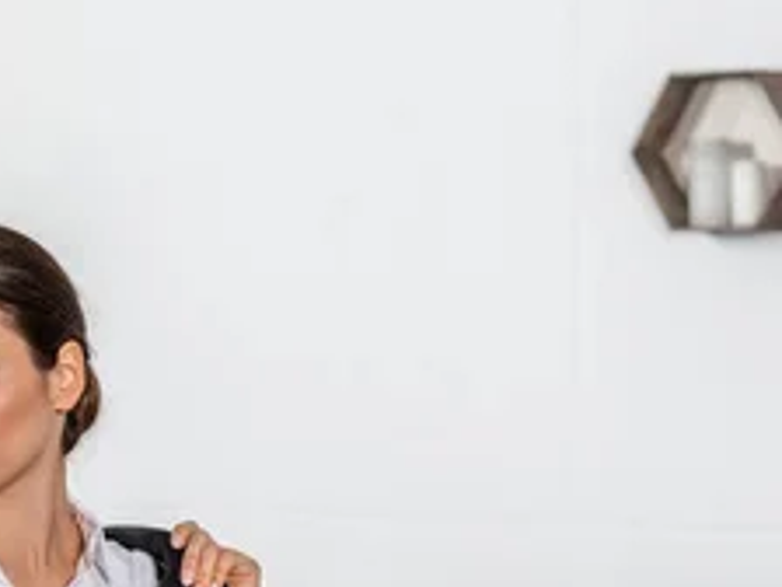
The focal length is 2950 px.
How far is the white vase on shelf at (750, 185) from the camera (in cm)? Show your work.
Opposite edges: (746, 147), (746, 234)
Real size ~ 12.4 cm
Size in the image = 234 - 147 = 87 px
Depth = focal length * real size / size in the image = 2950 * 12.4 / 87 = 420.5 cm
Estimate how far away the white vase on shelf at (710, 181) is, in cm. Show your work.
Opposite edges: (707, 140), (707, 234)
Real size ~ 13.4 cm
Size in the image = 234 - 140 = 94 px
Depth = focal length * real size / size in the image = 2950 * 13.4 / 94 = 420.5 cm
